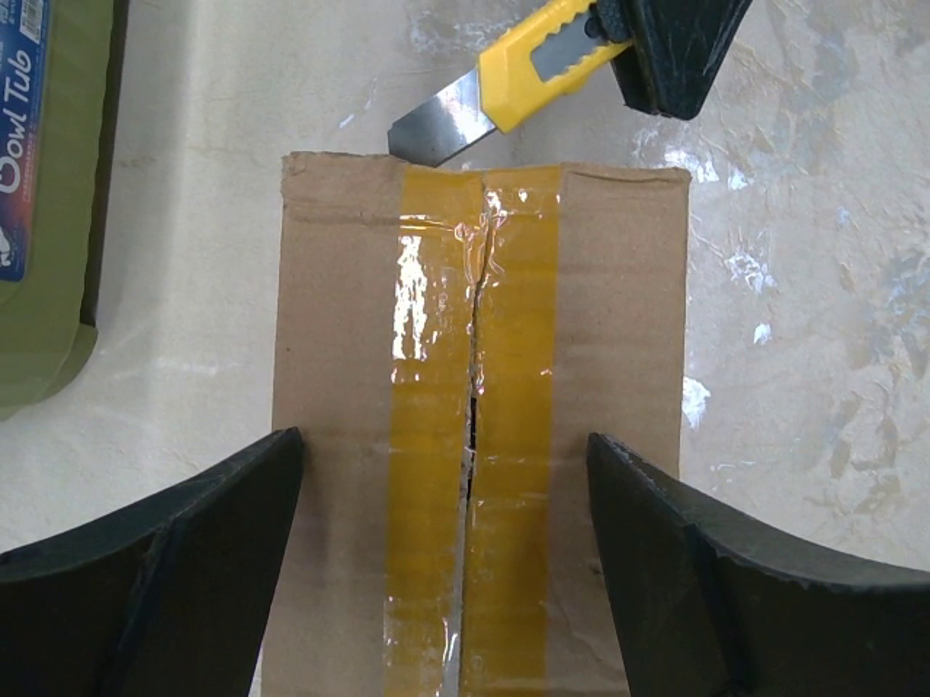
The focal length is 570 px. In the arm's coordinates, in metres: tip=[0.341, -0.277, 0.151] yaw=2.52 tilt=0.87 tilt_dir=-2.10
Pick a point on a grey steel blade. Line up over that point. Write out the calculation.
Grey steel blade: pixel (451, 122)
Spot straight below the gripper: (443, 446)
Offset right in the picture ≈ 0.001 m
Offset up in the picture ≈ 0.091 m
Picture right, in the arm's axes = (cos(yaw), sin(yaw)) = (cos(2.52), sin(2.52)) = (-0.813, 0.582)
Picture up, in the arm's axes = (-sin(yaw), cos(yaw)) = (-0.582, -0.813)
Move = offset right * picture right + offset up * picture up = 0.001 * (-0.813, 0.582) + 0.091 * (-0.582, -0.813) = (-0.054, -0.073) m
New position = tip + move = (0.341, -0.277) + (-0.054, -0.073) = (0.287, -0.350) m
Distance to move = sqrt((-0.054)^2 + (-0.073)^2) = 0.091 m
Lined up before the move (within 0.02 m)? 0.091 >= 0.02, so no
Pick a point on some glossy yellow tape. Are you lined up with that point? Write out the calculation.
Glossy yellow tape: pixel (441, 253)
Spot straight below the gripper: (443, 446)
Offset right in the picture ≈ 0.000 m
Offset up in the picture ≈ 0.050 m
Picture right, in the arm's axes = (cos(yaw), sin(yaw)) = (cos(2.52), sin(2.52)) = (-0.813, 0.582)
Picture up, in the arm's axes = (-sin(yaw), cos(yaw)) = (-0.582, -0.813)
Move = offset right * picture right + offset up * picture up = 0.000 * (-0.813, 0.582) + 0.050 * (-0.582, -0.813) = (-0.029, -0.041) m
New position = tip + move = (0.341, -0.277) + (-0.029, -0.041) = (0.312, -0.318) m
Distance to move = sqrt((-0.029)^2 + (-0.041)^2) = 0.050 m
Lined up (within 0.02 m)? 0.050 >= 0.02, so no
